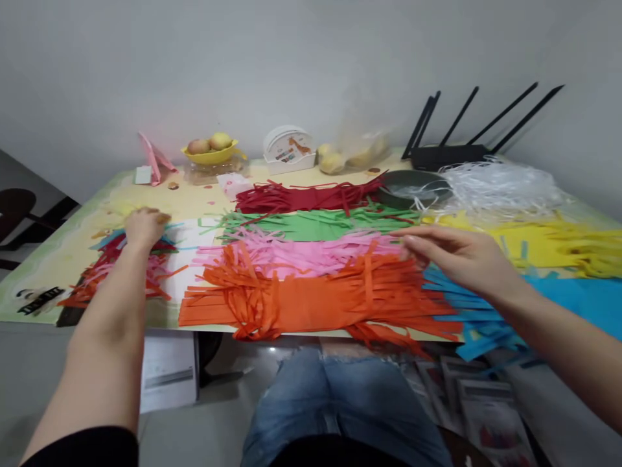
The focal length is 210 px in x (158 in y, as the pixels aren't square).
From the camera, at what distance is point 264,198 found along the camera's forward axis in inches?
23.40

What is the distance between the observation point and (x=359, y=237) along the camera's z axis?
0.499 meters

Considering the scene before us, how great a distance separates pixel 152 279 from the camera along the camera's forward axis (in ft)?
1.319

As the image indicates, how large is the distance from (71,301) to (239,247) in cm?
39.6

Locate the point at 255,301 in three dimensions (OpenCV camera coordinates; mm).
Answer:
(-103, 172, 377)

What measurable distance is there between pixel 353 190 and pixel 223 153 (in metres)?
0.444

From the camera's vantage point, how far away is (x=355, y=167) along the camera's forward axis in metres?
0.719

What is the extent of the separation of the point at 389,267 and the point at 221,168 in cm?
71.8

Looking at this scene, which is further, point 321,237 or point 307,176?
point 307,176

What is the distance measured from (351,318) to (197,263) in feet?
1.145

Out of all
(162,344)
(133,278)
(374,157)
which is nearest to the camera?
(133,278)

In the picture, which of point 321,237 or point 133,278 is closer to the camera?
point 133,278

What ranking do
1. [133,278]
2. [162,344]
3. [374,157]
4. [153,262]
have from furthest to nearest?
[374,157], [162,344], [153,262], [133,278]

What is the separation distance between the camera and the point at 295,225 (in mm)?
542

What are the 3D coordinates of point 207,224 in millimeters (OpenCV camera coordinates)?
(-290, -35, 539)

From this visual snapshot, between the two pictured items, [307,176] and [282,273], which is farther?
[307,176]

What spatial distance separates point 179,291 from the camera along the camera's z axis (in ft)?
1.272

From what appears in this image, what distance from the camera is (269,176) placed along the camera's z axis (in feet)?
2.402

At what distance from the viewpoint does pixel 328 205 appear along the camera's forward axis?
605 mm

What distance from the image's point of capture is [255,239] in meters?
0.462

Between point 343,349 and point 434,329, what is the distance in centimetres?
20.5

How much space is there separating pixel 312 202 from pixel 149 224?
42.8cm

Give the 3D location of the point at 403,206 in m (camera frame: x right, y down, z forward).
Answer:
(0.224, -0.091, 0.602)
